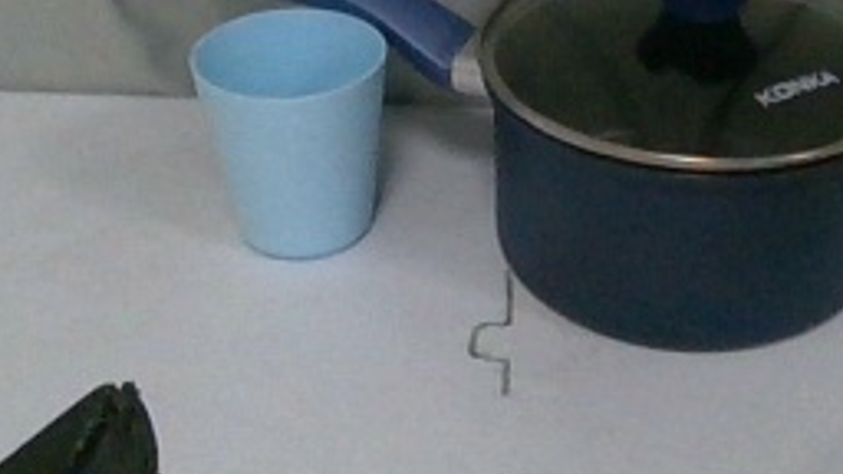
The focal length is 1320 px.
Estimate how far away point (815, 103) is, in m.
0.476
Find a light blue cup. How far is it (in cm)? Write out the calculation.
Location: (284, 166)
Edges: (286, 11), (286, 258)
Span in the image = 258 - 11 = 247 px
Real span: about 10.3 cm
Depth = focal length * real span / span in the image = 1320 * 10.3 / 247 = 55.0 cm
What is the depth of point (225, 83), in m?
0.537
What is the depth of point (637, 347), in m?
0.504
